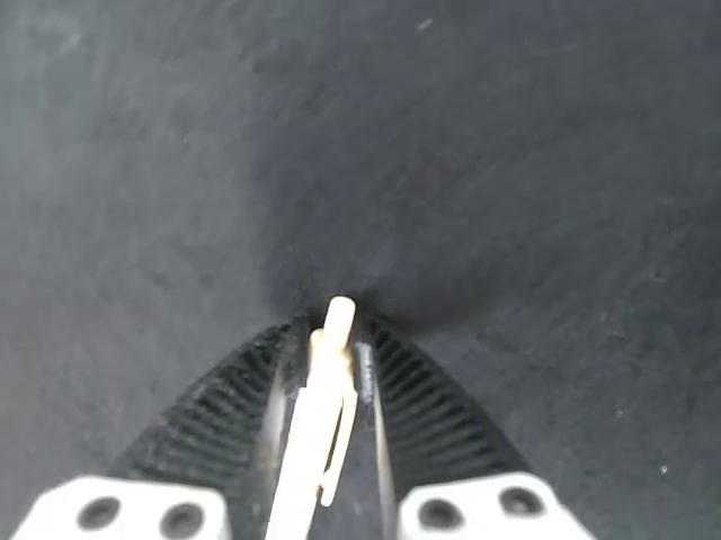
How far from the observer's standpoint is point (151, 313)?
0.425 feet

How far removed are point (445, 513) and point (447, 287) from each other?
5.4 cm

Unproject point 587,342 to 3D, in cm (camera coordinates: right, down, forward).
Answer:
(5.6, 1.9, 12.4)

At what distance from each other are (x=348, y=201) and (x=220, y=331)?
4.8 centimetres

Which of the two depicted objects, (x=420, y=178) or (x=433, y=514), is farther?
(x=420, y=178)

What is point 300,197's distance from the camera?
0.11 m

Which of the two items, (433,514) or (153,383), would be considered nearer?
(433,514)

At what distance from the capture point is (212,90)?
106mm

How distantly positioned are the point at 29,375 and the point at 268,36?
0.11m

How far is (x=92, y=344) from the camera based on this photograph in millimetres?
136

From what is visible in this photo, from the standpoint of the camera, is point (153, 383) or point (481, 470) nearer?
point (481, 470)

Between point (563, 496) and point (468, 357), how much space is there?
0.188ft

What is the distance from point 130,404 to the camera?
0.14 meters

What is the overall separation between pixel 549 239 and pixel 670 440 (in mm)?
70

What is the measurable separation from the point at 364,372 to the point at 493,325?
0.109 ft

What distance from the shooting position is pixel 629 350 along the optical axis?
4.90 inches

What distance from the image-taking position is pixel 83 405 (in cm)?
14.6

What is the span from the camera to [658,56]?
0.10 metres

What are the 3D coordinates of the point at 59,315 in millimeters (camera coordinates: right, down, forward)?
(-77, 13, 133)

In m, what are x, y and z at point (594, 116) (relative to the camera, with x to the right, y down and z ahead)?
(0.047, -0.029, 0.101)

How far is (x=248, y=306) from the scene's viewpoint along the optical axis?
5.00 inches
